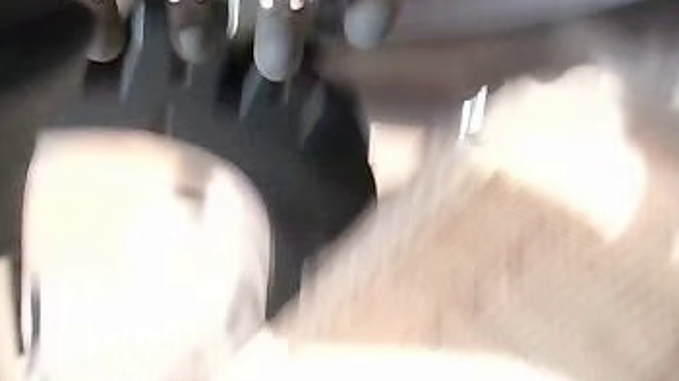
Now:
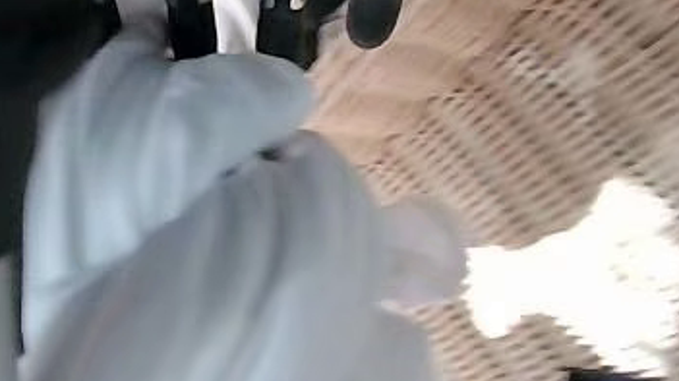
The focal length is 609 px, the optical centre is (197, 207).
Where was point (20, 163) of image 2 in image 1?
on the gripper
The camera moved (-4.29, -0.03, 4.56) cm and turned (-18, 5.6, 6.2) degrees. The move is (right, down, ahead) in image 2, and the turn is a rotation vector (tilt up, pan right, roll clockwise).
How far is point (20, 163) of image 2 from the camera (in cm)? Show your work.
Match in image 1: it moves with the camera, so can't triangulate
Depth by eye ≈ 7.0 cm
